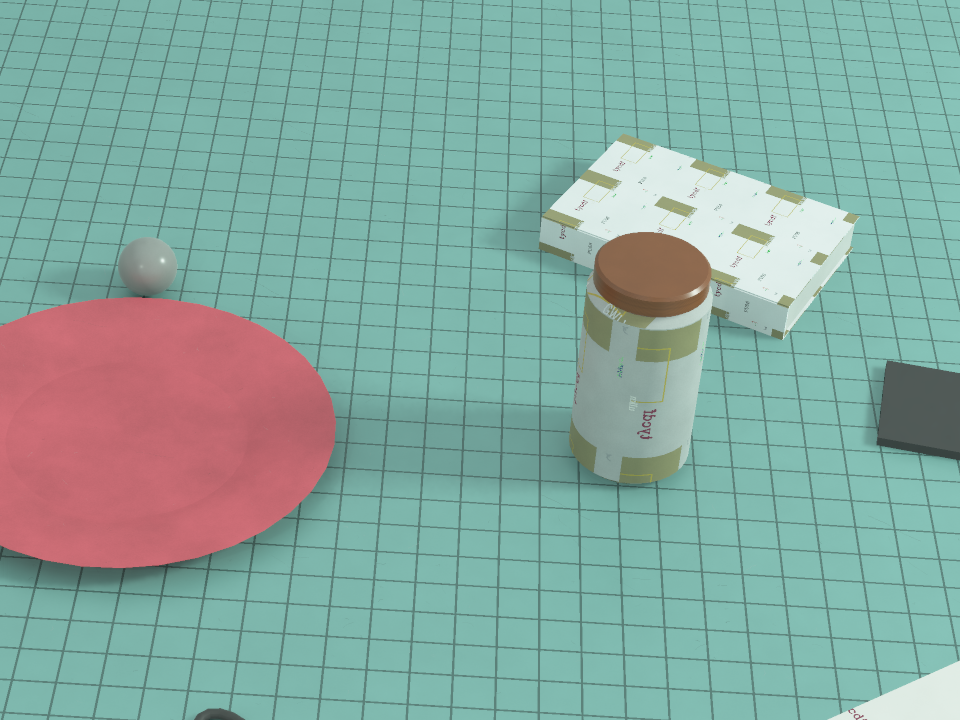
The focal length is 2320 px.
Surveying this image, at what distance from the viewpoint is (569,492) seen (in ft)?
4.75

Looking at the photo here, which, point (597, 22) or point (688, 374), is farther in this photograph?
point (597, 22)

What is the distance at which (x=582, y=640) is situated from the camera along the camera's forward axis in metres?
1.35

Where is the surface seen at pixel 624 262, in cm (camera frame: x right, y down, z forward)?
(8.6, -5.8, 138.9)

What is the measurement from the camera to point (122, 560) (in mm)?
1352

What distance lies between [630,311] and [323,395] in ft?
0.74

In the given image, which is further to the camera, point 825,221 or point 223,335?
point 825,221

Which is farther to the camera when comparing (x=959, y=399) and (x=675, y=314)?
(x=959, y=399)

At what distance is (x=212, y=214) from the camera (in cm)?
165.5

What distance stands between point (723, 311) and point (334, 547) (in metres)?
0.36

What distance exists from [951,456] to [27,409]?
0.59 m

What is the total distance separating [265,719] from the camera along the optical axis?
1.28 meters

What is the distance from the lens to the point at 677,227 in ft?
5.35

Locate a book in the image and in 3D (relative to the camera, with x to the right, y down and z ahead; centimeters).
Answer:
(716, 214), at (16.8, -10.3, 164.7)

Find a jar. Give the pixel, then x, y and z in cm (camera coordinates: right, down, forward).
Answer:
(640, 357), at (9.6, -0.1, 138.6)

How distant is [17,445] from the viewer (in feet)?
4.73

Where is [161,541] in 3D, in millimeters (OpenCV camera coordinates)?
(-188, 107, 1371)

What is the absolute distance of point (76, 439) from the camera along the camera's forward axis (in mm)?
1449

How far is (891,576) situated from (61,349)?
1.801 ft
